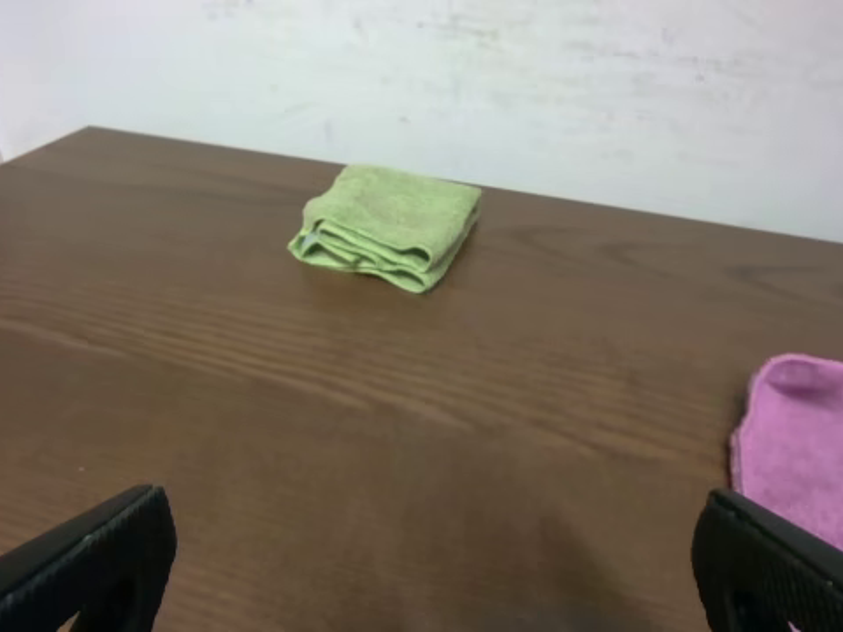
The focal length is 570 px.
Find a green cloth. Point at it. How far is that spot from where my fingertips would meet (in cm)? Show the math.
Where the fingertips would meet: at (424, 519), depth ~ 9.5 cm
Green cloth: at (392, 218), depth ~ 47.0 cm
Ahead = object depth - fingertip depth = 47.0 - 9.5 = 37.5 cm
Right of the fingertips ~ -3.0 cm
Down from the fingertips ~ -11.5 cm
Straight-line distance = sqrt(ahead**2 + right**2 + down**2) = sqrt(37.5**2 + (-3.0)**2 + (-11.5)**2) = 39.3 cm
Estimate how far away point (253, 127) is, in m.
0.672
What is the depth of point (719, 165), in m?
0.582
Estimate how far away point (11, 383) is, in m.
0.332
